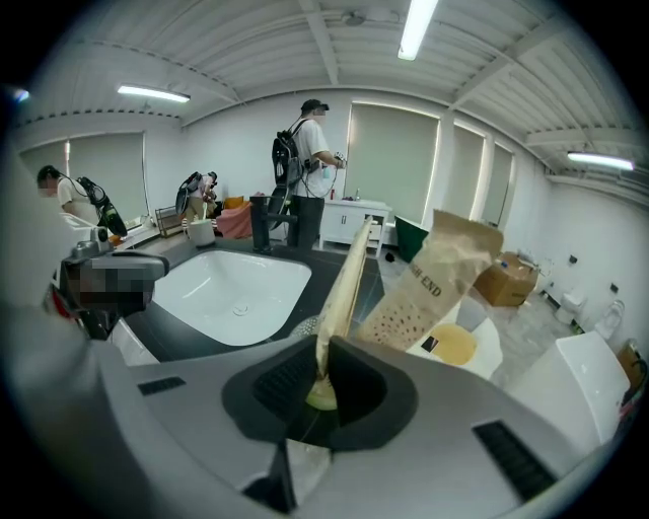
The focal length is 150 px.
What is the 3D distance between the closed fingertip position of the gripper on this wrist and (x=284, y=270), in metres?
0.363

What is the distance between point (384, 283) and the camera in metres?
1.763

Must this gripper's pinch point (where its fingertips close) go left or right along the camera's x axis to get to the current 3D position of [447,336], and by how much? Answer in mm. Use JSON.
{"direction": "right", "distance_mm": 843}

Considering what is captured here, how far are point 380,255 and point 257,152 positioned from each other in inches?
117.38

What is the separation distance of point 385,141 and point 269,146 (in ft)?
6.813

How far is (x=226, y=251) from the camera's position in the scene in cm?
49.8

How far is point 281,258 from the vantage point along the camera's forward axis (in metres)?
0.473

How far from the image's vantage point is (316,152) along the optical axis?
1074 millimetres

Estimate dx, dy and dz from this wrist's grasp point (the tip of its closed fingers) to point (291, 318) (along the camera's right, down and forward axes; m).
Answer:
(-0.055, 0.050, 0.150)

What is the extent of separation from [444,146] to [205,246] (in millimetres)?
3423

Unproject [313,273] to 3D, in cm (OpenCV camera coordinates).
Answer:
(-3.5, 3.4, 41.3)

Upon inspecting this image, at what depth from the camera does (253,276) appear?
0.438 m

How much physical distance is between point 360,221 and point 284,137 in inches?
58.84

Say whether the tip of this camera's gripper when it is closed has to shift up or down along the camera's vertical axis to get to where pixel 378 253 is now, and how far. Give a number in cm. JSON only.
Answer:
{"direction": "up", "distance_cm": 15.9}

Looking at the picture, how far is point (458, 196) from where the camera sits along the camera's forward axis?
7.159 feet

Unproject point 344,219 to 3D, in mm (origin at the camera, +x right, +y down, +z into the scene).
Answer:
(263, -615, 2224)

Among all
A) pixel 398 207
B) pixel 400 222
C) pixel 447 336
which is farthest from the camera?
pixel 398 207

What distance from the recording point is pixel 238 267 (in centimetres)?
46.8

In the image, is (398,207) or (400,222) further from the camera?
(398,207)

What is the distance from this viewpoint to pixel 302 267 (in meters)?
0.448

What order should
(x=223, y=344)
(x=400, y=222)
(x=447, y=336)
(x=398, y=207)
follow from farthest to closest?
(x=398, y=207)
(x=400, y=222)
(x=447, y=336)
(x=223, y=344)

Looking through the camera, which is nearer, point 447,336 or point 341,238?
point 447,336

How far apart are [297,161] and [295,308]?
4.074ft

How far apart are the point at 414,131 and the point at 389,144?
1.700ft

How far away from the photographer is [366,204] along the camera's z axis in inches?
81.75

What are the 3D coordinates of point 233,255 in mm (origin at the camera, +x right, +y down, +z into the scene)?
(-327, -16, 488)

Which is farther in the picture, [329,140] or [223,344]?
[329,140]
